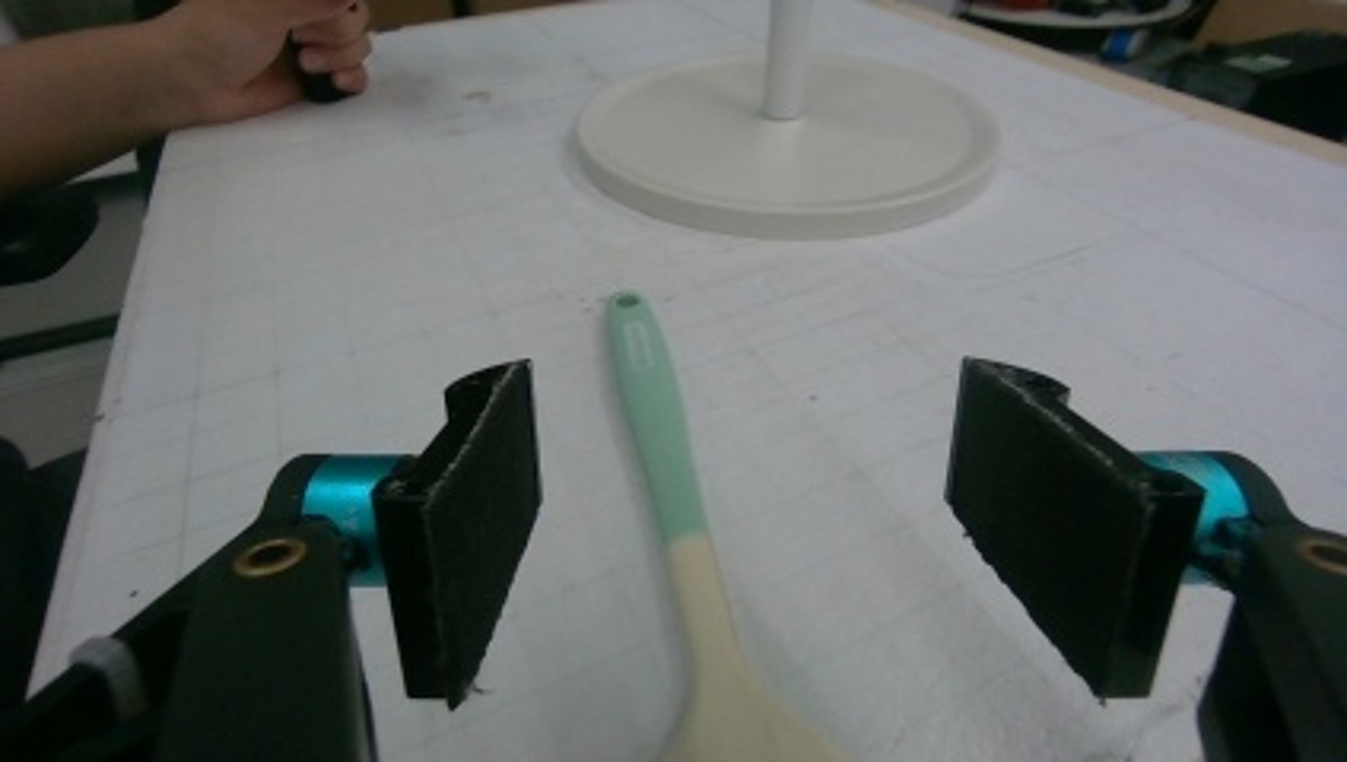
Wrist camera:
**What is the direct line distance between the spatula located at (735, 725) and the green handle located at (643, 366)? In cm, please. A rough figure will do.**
11 cm

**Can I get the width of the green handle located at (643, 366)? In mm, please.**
16 mm

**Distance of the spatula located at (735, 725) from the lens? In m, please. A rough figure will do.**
0.14 m

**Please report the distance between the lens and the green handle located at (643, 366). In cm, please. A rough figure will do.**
22 cm

